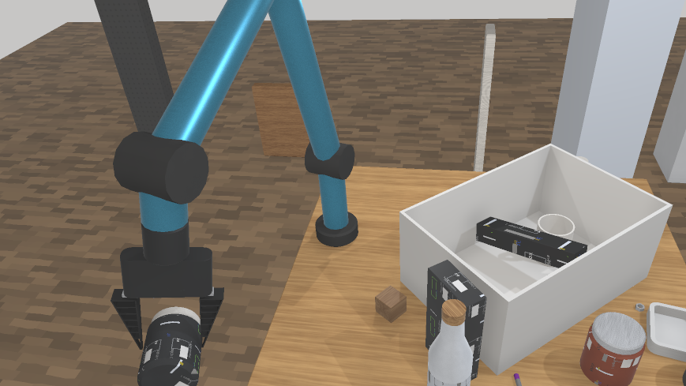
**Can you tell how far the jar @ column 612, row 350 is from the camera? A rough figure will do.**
30 inches

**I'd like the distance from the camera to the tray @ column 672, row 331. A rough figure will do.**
35 inches

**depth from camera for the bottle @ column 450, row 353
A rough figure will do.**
27 inches

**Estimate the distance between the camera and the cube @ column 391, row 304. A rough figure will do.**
37 inches

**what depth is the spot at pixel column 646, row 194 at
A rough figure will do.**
37 inches

